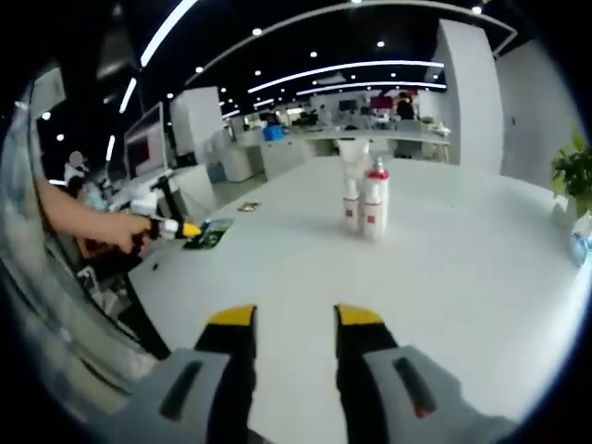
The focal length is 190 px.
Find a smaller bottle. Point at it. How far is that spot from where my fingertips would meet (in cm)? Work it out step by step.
Where the fingertips would meet: pixel (312, 299), depth ≈ 12.8 cm
Smaller bottle: pixel (352, 194), depth ≈ 34.5 cm
Ahead = object depth - fingertip depth = 34.5 - 12.8 = 21.7 cm
Right of the fingertips ≈ 9.4 cm
Down from the fingertips ≈ -10.3 cm
Straight-line distance = √(ahead² + right² + down²) = √(21.7² + 9.4² + (-10.3)²) = 25.8 cm
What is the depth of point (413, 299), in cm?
22.0
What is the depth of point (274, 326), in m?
0.229
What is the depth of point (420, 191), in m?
0.518
